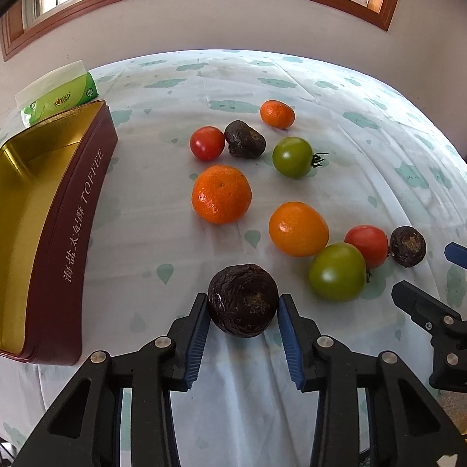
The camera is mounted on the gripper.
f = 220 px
1. Does nudging the dark brown fruit @ (242, 293) on its right side, as the camera sees it, move it closer or farther, relative to the green tomato @ (336, 274)? Return JSON.
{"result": "farther"}
2. If crop_x is updated from the dark brown fruit @ (242, 293)'s center x to the green tomato @ (336, 274)'s center x, does the crop move toward the right or left? Return JSON.
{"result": "right"}
3. If you convert top-origin pixel y to y-up coordinates using y' = height - y, which has the larger y', the red tomato @ (206, 142) or the green tomato @ (336, 274)? Return JSON.
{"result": "the red tomato"}
4. If the photo is rotated 90 degrees clockwise, which ends up farther right: the red tomato @ (206, 142) or the dark brown fruit @ (242, 293)? Return JSON.
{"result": "the red tomato"}
